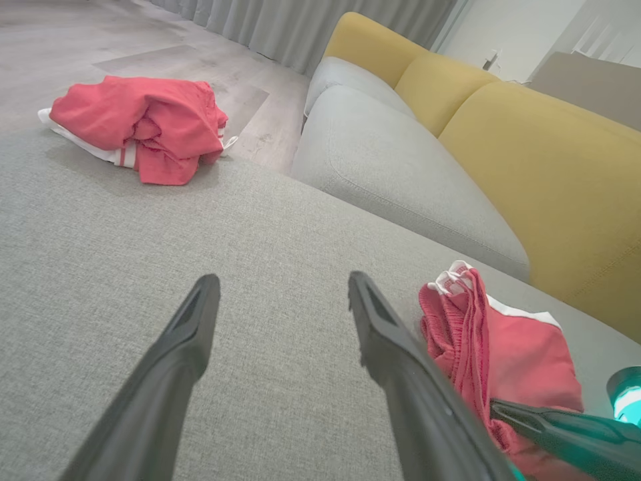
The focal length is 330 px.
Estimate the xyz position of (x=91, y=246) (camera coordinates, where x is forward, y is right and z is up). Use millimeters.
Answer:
(215, -164, -4)

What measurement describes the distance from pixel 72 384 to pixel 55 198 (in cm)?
16.1

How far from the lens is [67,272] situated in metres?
0.192

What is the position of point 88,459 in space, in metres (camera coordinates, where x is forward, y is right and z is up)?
(0.047, -0.038, -0.036)

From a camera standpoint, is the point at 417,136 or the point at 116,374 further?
the point at 417,136

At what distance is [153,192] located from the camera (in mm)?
291

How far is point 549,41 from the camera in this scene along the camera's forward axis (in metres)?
1.709

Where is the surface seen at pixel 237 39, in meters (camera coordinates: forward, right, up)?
(3.311, -0.849, 2.065)

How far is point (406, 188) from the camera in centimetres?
73.7

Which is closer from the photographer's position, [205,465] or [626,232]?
[205,465]

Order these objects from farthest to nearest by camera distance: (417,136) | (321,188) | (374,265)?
1. (417,136)
2. (321,188)
3. (374,265)

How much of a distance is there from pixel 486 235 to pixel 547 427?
62.6 centimetres

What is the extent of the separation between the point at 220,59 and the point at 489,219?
2.411 meters

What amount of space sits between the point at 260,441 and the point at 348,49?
2.965 m

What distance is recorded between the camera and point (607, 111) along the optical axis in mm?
1259

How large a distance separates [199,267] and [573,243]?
0.859m

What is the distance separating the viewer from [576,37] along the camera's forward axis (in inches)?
64.03

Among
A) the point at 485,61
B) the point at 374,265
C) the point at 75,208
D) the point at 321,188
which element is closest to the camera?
the point at 75,208

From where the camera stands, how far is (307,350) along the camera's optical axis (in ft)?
0.759

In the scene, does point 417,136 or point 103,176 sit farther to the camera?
point 417,136

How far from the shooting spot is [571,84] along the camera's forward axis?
4.872ft

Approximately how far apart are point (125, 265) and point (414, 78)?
2516 millimetres

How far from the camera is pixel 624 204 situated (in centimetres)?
72.6
